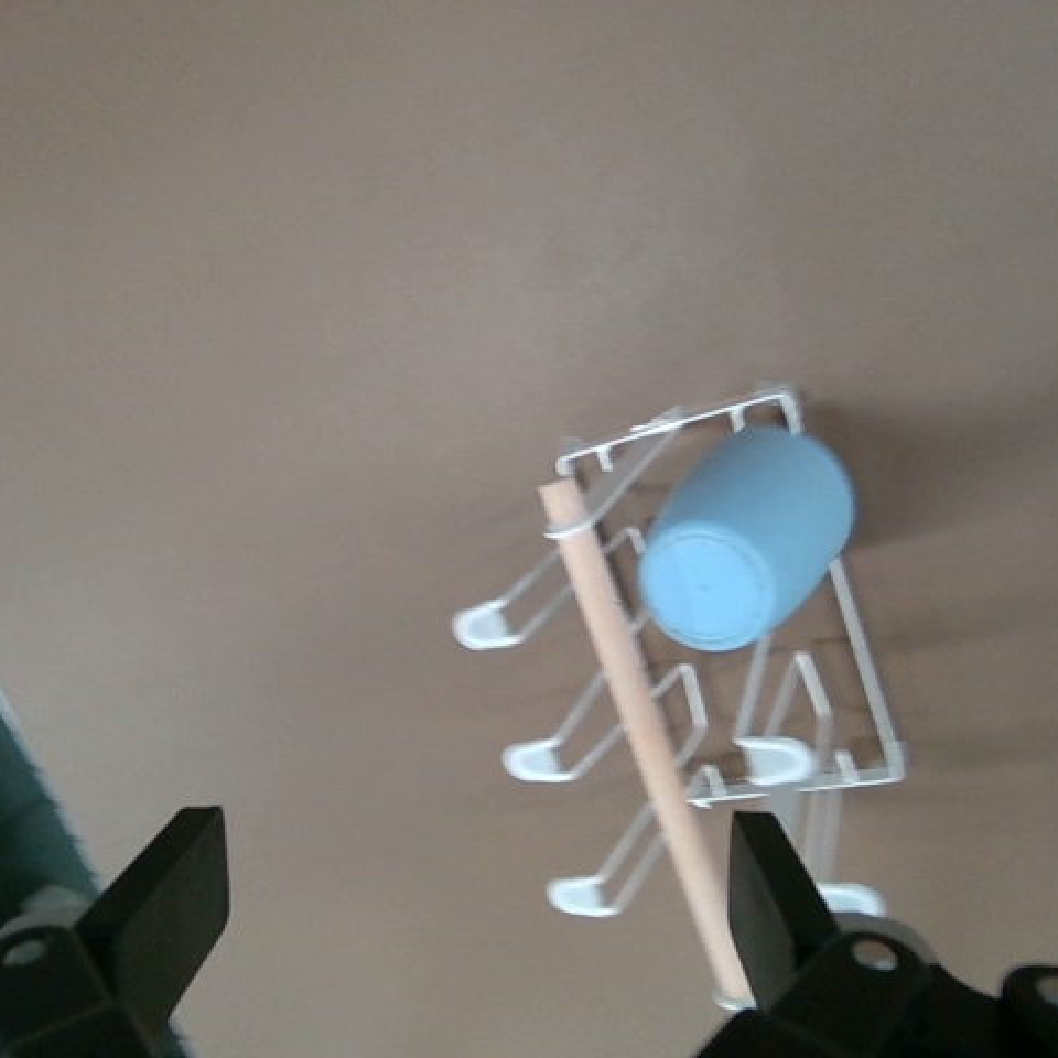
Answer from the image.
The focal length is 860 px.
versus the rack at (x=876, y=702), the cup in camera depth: closer
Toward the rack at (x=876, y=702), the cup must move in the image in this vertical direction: down.
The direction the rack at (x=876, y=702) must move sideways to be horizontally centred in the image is left.
